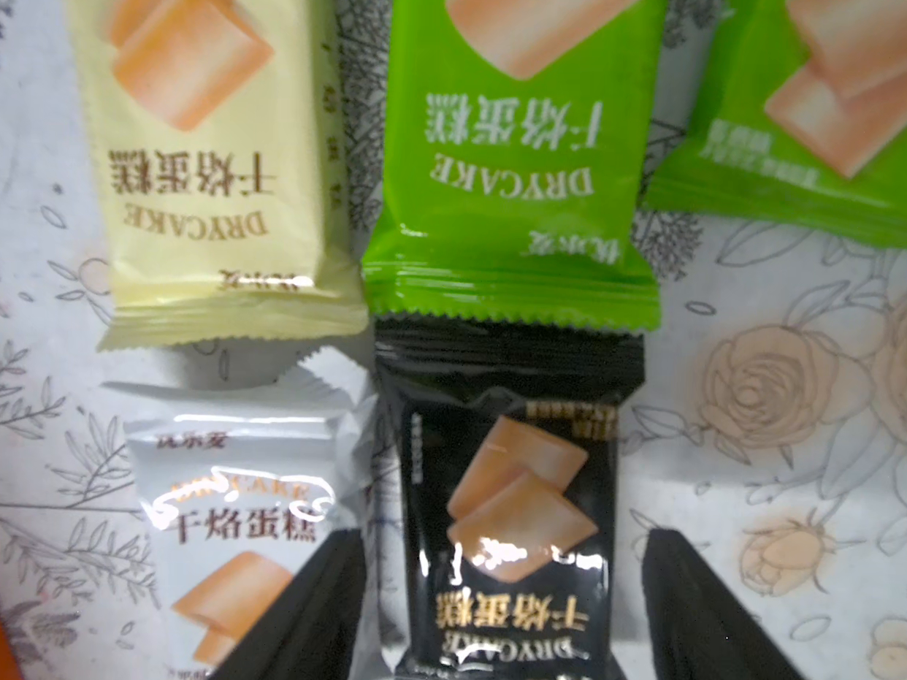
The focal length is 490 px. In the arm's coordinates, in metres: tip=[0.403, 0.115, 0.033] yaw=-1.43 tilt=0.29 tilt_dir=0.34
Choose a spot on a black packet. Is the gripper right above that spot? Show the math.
Black packet: pixel (507, 468)
Going straight down, the gripper lands at: (507, 545)
Error right in the picture ≈ -0.001 m
Error up in the picture ≈ 0.015 m
Picture right, in the arm's axes = (cos(yaw), sin(yaw)) = (cos(-1.43), sin(-1.43)) = (0.140, -0.990)
Picture up, in the arm's axes = (-sin(yaw), cos(yaw)) = (0.990, 0.140)
Move = error right × picture right + error up × picture up = -0.001 × (0.140, -0.990) + 0.015 × (0.990, 0.140) = (0.015, 0.003) m
New position = tip + move = (0.403, 0.115) + (0.015, 0.003) = (0.418, 0.118) m
Length of the move = √(0.015² + 0.003²) = 0.015 m
Lined up (within 0.02 m)? 0.015 < 0.02, so yes
